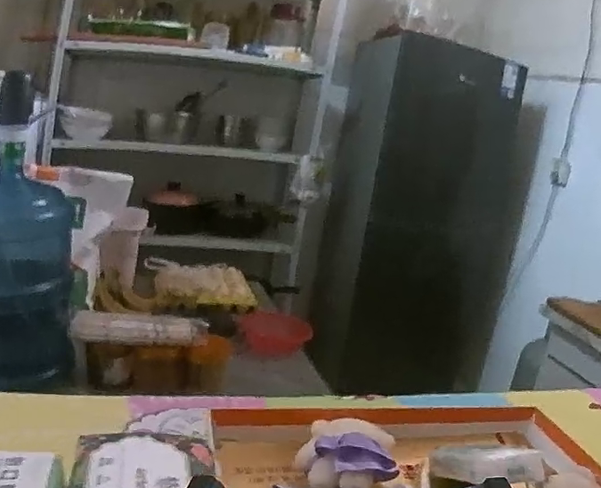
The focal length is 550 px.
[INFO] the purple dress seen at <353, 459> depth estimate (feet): 1
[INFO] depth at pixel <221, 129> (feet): 7
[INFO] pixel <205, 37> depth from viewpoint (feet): 7
